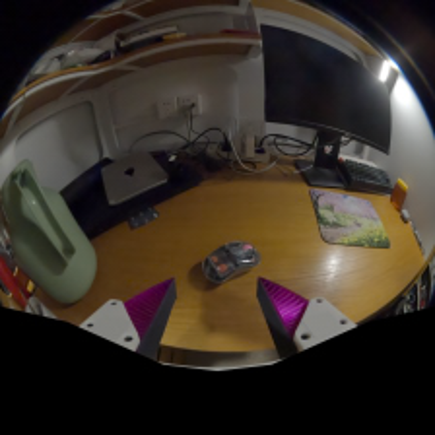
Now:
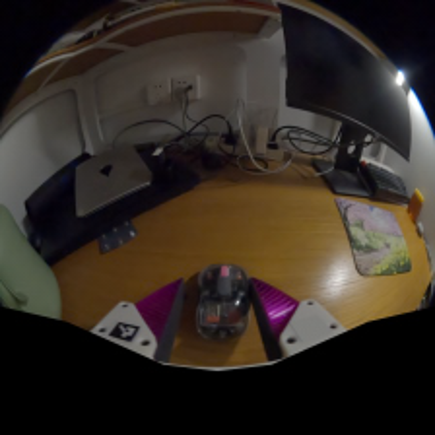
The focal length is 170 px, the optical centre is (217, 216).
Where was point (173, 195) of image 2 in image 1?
[184, 189]
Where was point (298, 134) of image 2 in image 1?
[283, 140]
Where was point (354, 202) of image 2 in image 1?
[327, 192]
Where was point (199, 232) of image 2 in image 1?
[203, 212]
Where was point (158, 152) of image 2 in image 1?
[172, 158]
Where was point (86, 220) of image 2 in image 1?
[116, 207]
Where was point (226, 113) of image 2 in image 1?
[222, 126]
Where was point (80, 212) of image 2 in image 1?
[112, 202]
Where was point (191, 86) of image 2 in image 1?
[194, 104]
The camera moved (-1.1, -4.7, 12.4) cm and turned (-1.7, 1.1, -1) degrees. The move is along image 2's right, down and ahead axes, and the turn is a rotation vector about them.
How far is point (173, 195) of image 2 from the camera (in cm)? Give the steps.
In image 1: (184, 189)
Lens distortion: small
With the camera's turn undone = (184, 189) rotated by (1.7, -1.1, 1) degrees = (181, 183)
Disparity in y = 183 - 195 = -12 px
Pixels from centre = 183 - 216 = -33 px
Depth = (focal length * move down - pixels from centre * move ahead) / disparity = (170 * (-4.7) - (-33) * 12.4) / (-12) = (-799 - (-409.2)) / (-12) = -389.8 / (-12) = 32.5 cm
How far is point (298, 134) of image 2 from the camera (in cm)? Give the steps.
In image 1: (283, 140)
Lens distortion: too large to triangulate
Estimated depth ~ 51.4 cm
